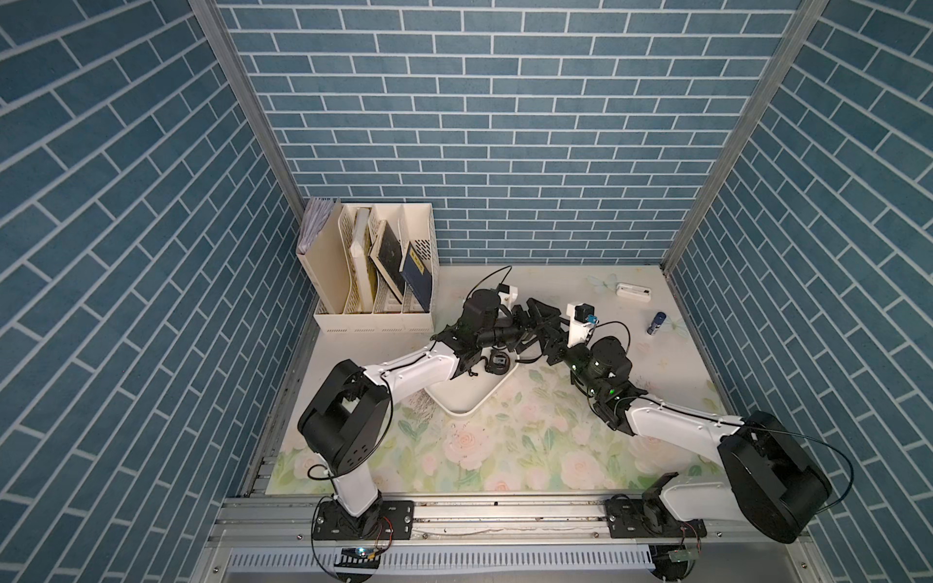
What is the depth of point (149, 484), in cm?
60.2
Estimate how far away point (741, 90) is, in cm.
84.5
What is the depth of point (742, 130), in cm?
89.1
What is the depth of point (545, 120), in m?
0.891
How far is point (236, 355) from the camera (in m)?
0.816
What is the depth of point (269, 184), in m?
0.946
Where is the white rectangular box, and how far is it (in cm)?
(643, 293), 113.9 cm
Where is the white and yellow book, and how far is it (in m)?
(360, 249), 0.896 m
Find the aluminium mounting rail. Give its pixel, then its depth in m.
(456, 541), 0.731 m
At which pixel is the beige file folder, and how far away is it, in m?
(320, 248), 0.878 m
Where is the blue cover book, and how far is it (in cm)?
(418, 279), 105.1 cm
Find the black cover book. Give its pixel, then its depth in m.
(386, 254), 1.013 m
